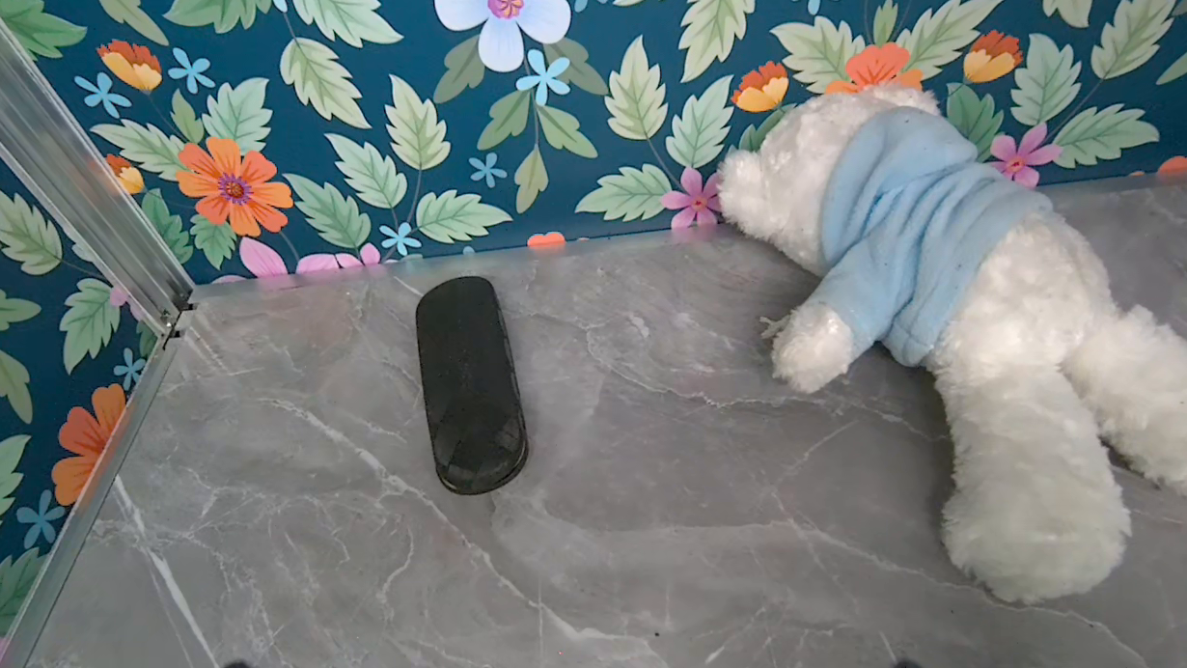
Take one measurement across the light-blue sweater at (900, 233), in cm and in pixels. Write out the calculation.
Physical span ≈ 11.3 cm
Opposite edges: (836, 311), (972, 146)
Span in the image = √((972 - 836)² + (311 - 146)²) = 214 px
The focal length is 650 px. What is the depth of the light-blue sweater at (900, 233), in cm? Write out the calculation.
Depth = focal length × physical span / span in the image = 650 × 11.3 / 214 = 34.3 cm
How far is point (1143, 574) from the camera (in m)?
0.322
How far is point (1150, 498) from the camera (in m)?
0.346
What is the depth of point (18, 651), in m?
0.393
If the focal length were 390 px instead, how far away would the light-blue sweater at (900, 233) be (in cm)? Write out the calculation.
Depth = focal length × physical span / span in the image = 390 × 11.3 / 214 = 20.6 cm
